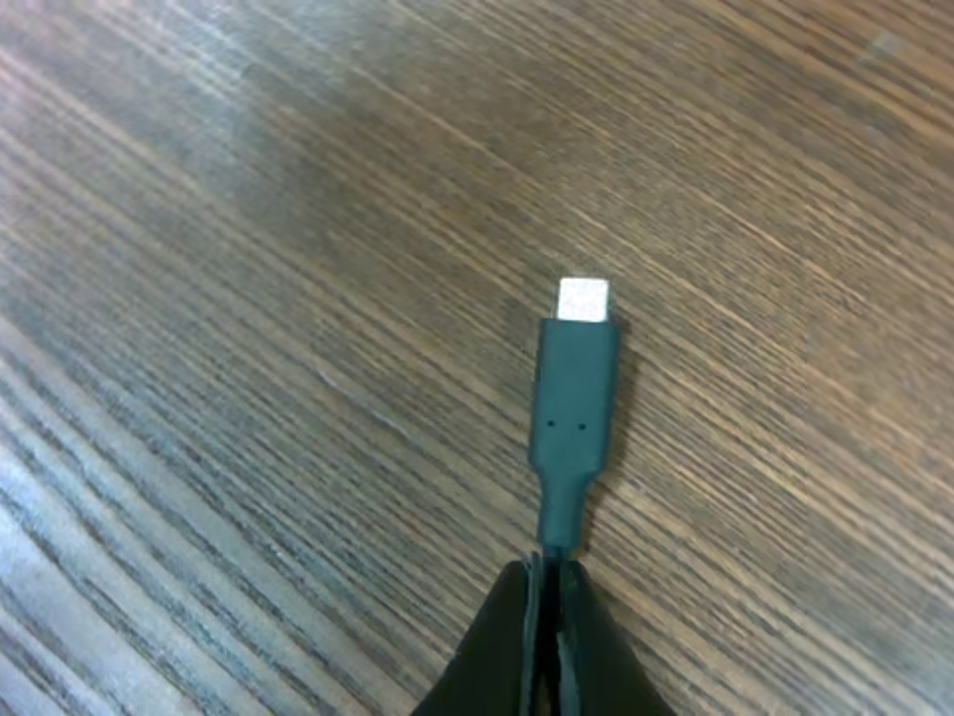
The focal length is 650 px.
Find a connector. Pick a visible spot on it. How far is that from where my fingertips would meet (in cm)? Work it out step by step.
Where the fingertips would meet: at (545, 593), depth ≈ 9.5 cm
Connector: at (577, 364), depth ≈ 10.2 cm
Ahead = object depth − fingertip depth = 10.2 − 9.5 = 0.7 cm
Right of the fingertips ≈ 0.5 cm
Down from the fingertips ≈ -3.4 cm
Distance = √(ahead² + right² + down²) = √(0.7² + 0.5² + (-3.4)²) = 3.5 cm
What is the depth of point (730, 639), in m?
0.098
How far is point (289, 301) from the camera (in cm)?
11.2
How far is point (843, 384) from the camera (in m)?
0.105
